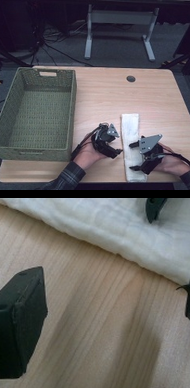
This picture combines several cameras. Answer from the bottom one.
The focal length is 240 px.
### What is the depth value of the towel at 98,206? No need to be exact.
133 millimeters

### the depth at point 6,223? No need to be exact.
138 millimeters

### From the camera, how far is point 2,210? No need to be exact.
141 millimeters

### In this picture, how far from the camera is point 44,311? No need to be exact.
105 millimeters

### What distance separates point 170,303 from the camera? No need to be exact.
128 millimeters

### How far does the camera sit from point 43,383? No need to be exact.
111 millimeters

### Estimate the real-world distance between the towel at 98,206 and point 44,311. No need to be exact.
68 millimeters

